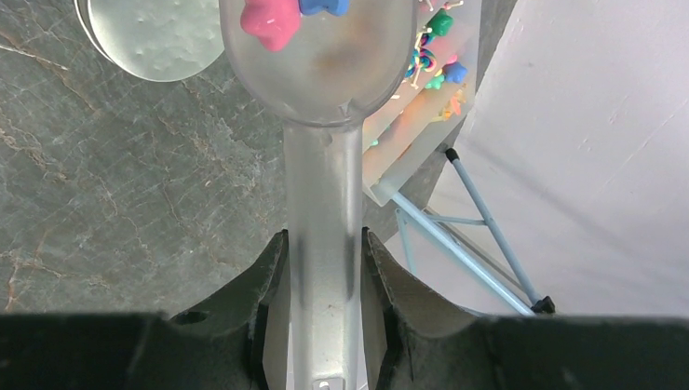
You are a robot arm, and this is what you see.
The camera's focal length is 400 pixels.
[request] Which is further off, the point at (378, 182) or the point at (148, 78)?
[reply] The point at (378, 182)
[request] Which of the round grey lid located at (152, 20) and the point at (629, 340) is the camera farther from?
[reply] The round grey lid located at (152, 20)
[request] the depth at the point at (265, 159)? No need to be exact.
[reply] ~36 centimetres
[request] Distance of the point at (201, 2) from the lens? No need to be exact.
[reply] ~21 centimetres
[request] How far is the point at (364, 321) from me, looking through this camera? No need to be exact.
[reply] ~13 centimetres
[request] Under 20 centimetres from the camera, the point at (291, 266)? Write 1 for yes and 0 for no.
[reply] 1
